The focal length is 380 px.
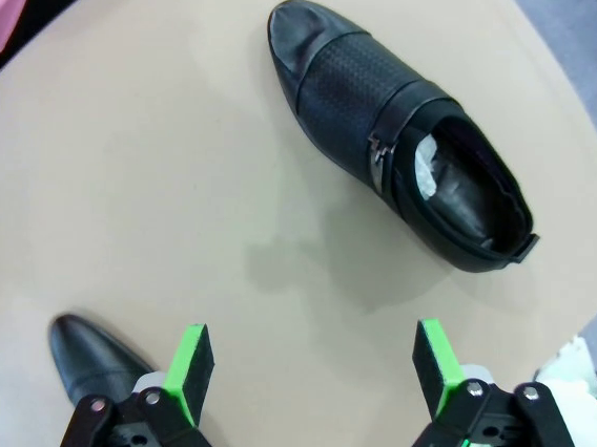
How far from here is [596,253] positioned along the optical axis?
31.6 centimetres

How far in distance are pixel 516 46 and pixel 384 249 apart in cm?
24.7

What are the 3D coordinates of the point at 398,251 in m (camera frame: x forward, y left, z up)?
(0.318, -0.085, -0.024)

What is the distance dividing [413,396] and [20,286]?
0.409 metres

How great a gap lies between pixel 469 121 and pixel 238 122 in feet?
0.615

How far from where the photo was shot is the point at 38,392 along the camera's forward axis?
1.066ft

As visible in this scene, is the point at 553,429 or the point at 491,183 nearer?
the point at 553,429

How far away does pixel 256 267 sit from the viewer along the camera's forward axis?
0.319 metres

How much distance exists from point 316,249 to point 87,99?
10.22 inches

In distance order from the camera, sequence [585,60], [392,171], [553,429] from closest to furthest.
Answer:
[553,429], [392,171], [585,60]

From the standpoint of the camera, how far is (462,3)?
1.017ft

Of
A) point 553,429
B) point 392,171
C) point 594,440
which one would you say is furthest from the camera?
point 594,440

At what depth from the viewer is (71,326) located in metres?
0.299

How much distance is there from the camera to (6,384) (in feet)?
1.067

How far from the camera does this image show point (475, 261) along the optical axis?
242mm

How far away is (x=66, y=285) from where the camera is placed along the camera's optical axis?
321 mm

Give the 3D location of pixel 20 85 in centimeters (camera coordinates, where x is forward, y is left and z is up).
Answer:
(31.5, 30.1, 14.8)

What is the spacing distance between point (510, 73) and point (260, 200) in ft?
0.881

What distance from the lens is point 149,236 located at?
1.047 ft

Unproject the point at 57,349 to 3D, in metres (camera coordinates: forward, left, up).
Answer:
(0.291, 0.224, -0.117)

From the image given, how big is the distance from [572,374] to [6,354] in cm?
74.7

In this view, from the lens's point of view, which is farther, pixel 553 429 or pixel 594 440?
pixel 594 440

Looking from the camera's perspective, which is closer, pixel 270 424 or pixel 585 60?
pixel 270 424
